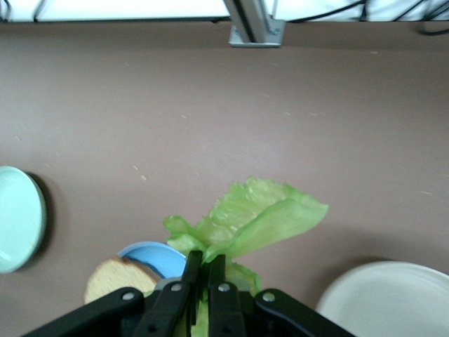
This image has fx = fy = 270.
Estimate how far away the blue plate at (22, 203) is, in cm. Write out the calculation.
True size ~ 17.2 cm
Opposite edges: (23, 172), (23, 264)
Size in pixels = 264 - 172 = 92 px
Distance = focal length * true size / size in pixels = 270 * 17.2 / 92 = 50.5 cm
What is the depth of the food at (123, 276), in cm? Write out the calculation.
True size ~ 10.2 cm
Opposite edges: (87, 282), (152, 272)
Size in pixels = sqrt((152 - 87)**2 + (282 - 272)**2) = 66 px
Distance = focal length * true size / size in pixels = 270 * 10.2 / 66 = 41.7 cm
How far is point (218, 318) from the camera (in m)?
0.091
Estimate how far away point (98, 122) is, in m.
0.504
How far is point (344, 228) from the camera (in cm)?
36.0
